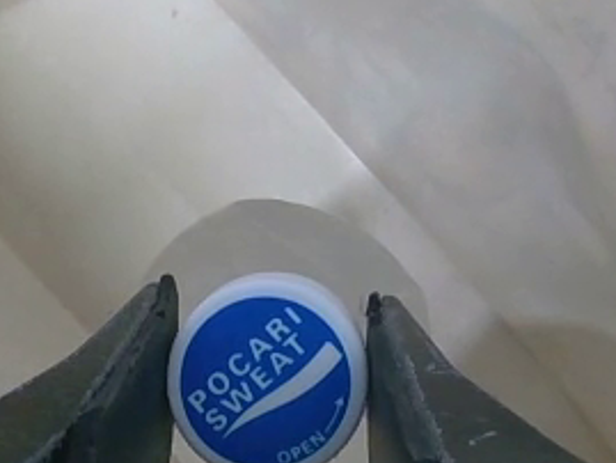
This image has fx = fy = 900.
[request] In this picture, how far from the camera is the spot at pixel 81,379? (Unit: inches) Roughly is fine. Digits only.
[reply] 4
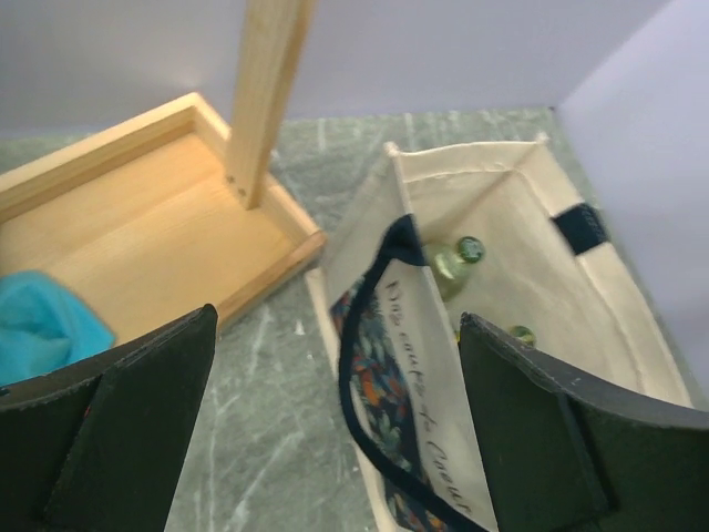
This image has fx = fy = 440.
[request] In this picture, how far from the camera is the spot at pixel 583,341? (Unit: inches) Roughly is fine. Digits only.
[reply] 15
